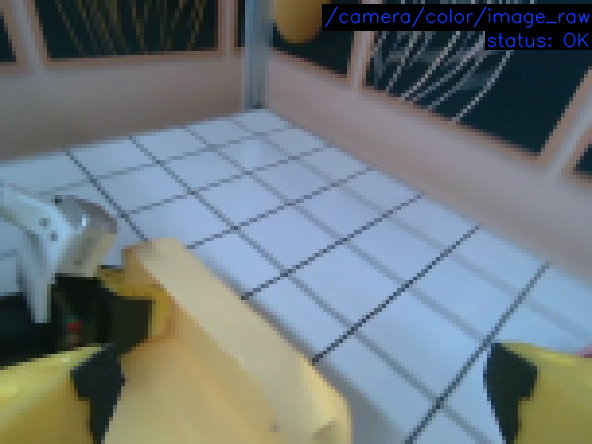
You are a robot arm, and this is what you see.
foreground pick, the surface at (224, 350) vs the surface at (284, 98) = The surface at (224, 350)
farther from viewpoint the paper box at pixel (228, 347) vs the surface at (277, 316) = The surface at (277, 316)
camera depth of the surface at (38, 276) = 9 in
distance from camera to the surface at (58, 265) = 9 in
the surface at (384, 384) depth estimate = 13 in
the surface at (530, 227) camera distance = 21 in
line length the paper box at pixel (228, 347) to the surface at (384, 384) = 7 in
